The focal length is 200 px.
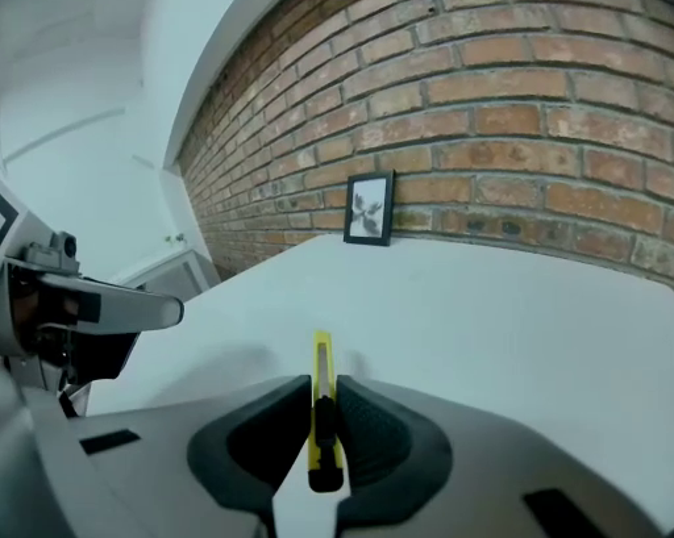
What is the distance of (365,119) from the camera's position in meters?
0.359

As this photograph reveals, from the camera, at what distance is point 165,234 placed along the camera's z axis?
1.398 meters

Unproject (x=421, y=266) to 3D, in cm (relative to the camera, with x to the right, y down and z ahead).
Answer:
(13.0, -0.5, 29.3)

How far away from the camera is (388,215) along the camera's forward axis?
1.236 ft

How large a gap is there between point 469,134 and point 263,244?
0.806 metres

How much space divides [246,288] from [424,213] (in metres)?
0.367

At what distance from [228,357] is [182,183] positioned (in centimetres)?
192.9

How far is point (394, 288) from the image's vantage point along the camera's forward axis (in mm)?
254

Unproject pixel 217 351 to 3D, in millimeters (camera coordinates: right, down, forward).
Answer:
(-141, 97, 200)

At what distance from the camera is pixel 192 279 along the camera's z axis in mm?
1567

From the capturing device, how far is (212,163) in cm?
88.2

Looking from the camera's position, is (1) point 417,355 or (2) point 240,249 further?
(2) point 240,249

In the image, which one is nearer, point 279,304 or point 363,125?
point 279,304

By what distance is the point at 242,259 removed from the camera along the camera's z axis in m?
1.107

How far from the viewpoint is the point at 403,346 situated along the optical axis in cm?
16.8

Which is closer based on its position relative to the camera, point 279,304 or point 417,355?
point 417,355

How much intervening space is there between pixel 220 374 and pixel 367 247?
0.332 m
